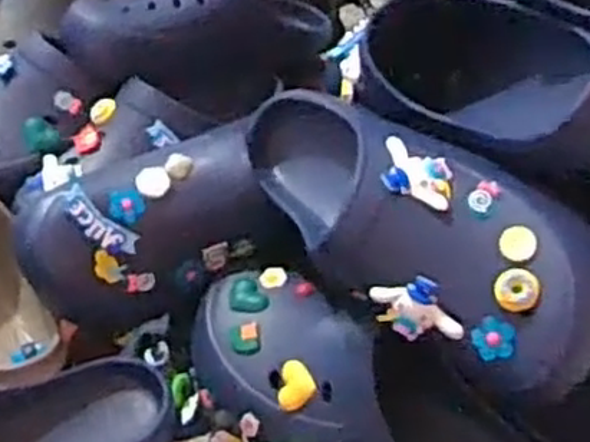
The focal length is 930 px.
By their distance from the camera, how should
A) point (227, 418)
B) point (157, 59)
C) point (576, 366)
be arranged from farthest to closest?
point (157, 59), point (227, 418), point (576, 366)

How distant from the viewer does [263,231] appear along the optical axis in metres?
0.700

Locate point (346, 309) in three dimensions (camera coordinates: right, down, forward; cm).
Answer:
(3.4, 5.9, 61.9)

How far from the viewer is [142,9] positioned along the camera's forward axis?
2.661ft

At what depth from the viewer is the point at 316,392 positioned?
2.027ft

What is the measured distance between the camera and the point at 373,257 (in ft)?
1.879

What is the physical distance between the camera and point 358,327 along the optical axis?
608 millimetres

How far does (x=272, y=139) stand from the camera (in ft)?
2.254

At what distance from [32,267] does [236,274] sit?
0.148 m

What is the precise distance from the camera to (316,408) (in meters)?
0.617

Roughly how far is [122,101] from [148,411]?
0.269 m

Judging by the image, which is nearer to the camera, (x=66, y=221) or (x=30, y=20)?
(x=66, y=221)

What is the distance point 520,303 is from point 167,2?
17.58 inches

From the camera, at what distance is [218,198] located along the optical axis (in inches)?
27.01

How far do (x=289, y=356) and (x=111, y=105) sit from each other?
285 mm

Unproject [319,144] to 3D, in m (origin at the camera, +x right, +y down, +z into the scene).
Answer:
(0.018, -0.056, 0.681)

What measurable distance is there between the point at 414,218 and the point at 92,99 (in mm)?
354

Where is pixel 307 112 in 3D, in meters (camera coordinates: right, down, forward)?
(0.009, -0.079, 0.678)

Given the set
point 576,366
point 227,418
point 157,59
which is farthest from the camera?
point 157,59

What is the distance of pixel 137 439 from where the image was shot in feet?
2.022

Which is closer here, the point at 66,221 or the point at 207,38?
the point at 66,221

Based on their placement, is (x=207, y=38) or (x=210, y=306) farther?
(x=207, y=38)

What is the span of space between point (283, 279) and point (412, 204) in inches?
6.03
